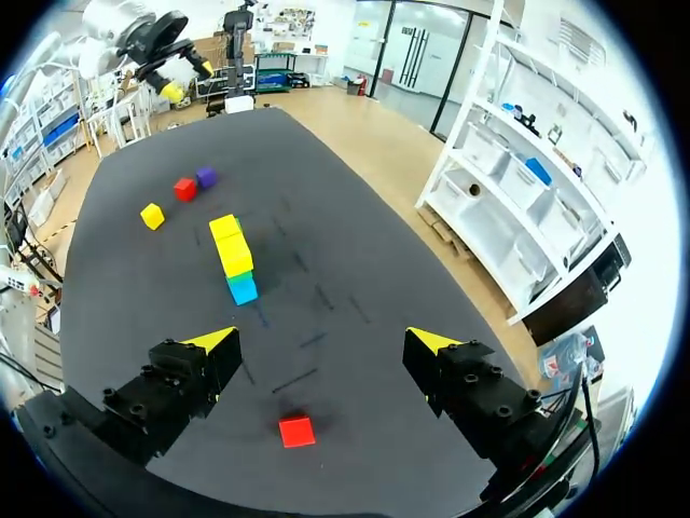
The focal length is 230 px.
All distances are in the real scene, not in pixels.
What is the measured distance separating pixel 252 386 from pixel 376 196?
15.58 inches

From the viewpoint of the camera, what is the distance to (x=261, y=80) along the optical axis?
252.0 centimetres

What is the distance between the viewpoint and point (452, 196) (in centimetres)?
134.6

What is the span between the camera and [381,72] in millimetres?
2862

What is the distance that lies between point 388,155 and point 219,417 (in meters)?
2.31

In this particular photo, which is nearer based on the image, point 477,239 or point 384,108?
point 477,239

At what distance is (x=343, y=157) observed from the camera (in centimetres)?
189.6

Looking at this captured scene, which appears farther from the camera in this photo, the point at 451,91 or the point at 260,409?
the point at 451,91

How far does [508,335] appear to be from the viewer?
1.08 m

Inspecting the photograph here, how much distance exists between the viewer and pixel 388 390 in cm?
23.4

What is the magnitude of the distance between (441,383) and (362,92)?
13.828 ft

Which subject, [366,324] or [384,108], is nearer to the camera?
[366,324]

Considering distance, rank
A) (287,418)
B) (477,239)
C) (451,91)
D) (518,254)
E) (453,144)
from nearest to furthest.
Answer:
(287,418) → (518,254) → (453,144) → (477,239) → (451,91)

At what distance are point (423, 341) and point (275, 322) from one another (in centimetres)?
21.4

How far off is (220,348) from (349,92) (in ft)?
13.74

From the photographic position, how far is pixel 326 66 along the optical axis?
287.6 centimetres

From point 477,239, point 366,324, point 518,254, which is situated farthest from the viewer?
point 477,239

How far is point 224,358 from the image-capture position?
0.294 ft

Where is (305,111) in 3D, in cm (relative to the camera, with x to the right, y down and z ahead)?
(-31.5, -177.4, 249.0)

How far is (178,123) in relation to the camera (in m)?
2.02

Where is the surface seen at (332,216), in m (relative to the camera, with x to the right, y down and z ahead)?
(0.004, -0.061, 0.392)

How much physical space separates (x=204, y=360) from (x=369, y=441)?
9.15 inches

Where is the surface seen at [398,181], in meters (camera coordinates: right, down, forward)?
(0.575, -0.593, 1.816)
